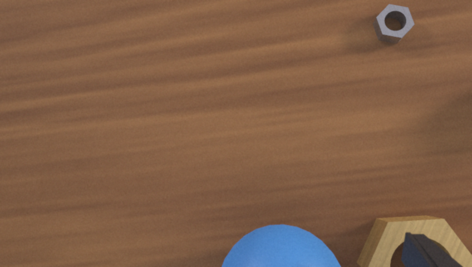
1. gripper has to go left to reach the nut located at <394, 234>?
(A) Yes
(B) No
B
2. gripper has to go left to reach pixel <324, 212>?
(A) Yes
(B) No
B
3. gripper has to go left to reach the nut located at <396, 14>?
(A) No
(B) Yes
A
4. gripper has to go left to reach pixel <84, 217>?
(A) No
(B) Yes
B
